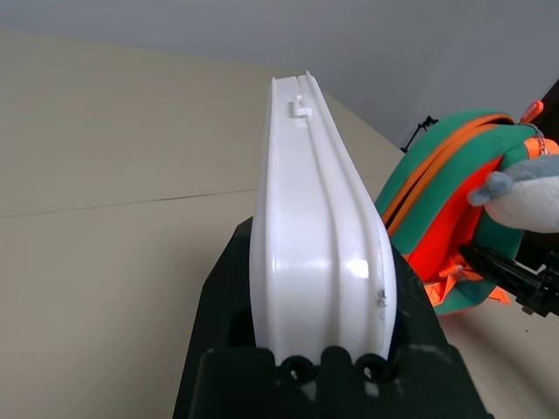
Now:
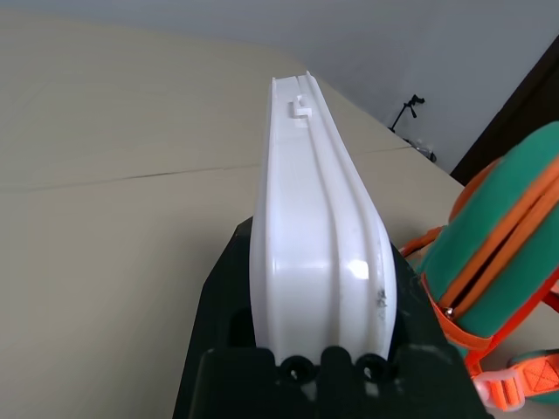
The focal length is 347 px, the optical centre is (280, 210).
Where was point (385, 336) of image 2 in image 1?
on the gripper
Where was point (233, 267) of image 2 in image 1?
on the gripper
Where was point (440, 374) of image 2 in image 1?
on the gripper
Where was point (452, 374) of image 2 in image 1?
on the gripper
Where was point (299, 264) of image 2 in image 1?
moved
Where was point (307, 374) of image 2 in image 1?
on the gripper
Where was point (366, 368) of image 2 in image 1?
on the gripper
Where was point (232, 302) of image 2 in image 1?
on the gripper
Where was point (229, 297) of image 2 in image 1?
on the gripper
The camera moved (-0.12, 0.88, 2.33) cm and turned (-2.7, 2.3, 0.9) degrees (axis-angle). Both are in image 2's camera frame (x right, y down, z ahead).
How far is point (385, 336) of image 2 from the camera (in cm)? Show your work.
Match in image 1: it moves with the camera, so can't triangulate
Estimated depth: about 7.1 cm
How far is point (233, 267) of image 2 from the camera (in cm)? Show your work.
Match in image 1: it moves with the camera, so can't triangulate
Estimated depth: about 8.9 cm
